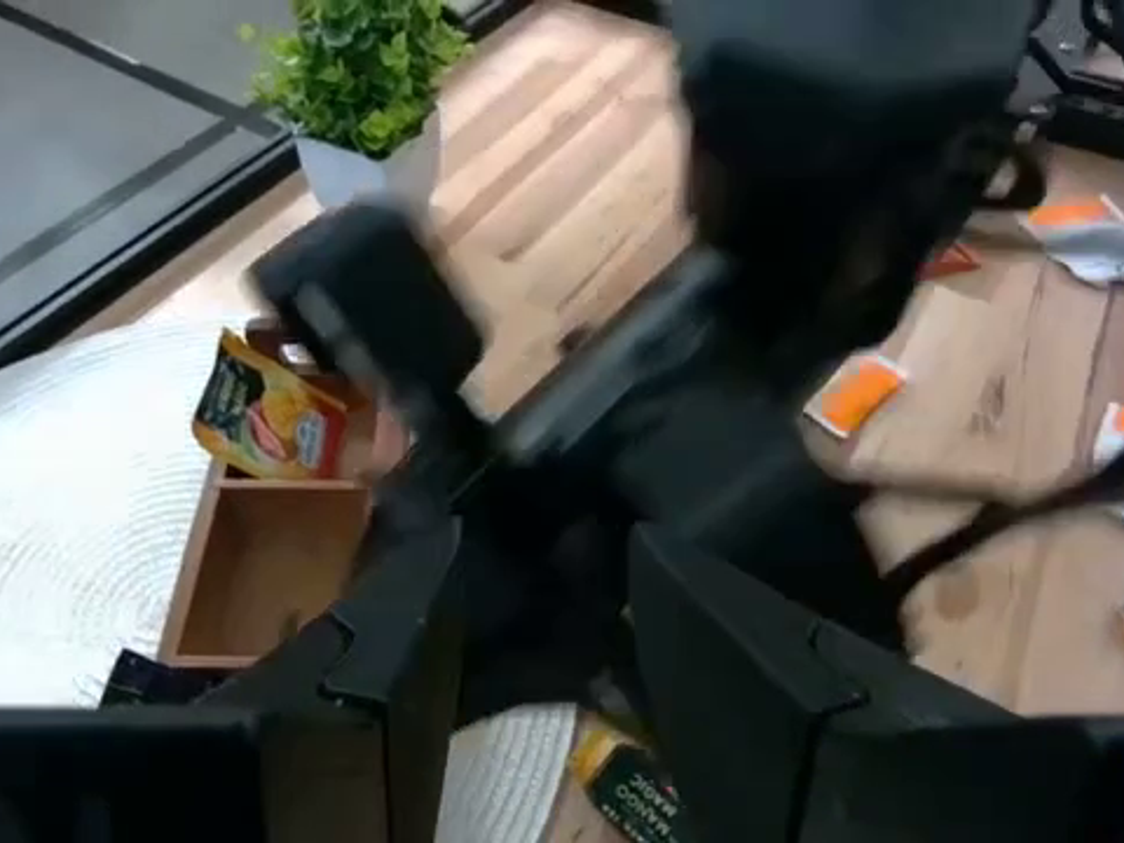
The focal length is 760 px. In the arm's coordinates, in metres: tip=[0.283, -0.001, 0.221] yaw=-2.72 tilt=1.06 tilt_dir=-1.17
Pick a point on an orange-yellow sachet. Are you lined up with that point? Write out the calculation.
Orange-yellow sachet: pixel (277, 422)
Going straight down, the gripper lands: below the picture
Offset right in the picture ≈ -0.106 m
Offset up in the picture ≈ 0.178 m
Picture right, in the arm's axes = (cos(yaw), sin(yaw)) = (cos(-2.72), sin(-2.72)) = (-0.912, -0.409)
Picture up, in the arm's axes = (-sin(yaw), cos(yaw)) = (0.409, -0.912)
Move = offset right · picture right + offset up · picture up = -0.106 · (-0.912, -0.409) + 0.178 · (0.409, -0.912) = (0.169, -0.119) m
Target = tip + move = (0.283, -0.001) + (0.169, -0.119) = (0.452, -0.120) m
Distance to move = √(0.169² + (-0.119)²) = 0.207 m
Lined up (within 0.02 m)? 0.207 ≥ 0.02, so no
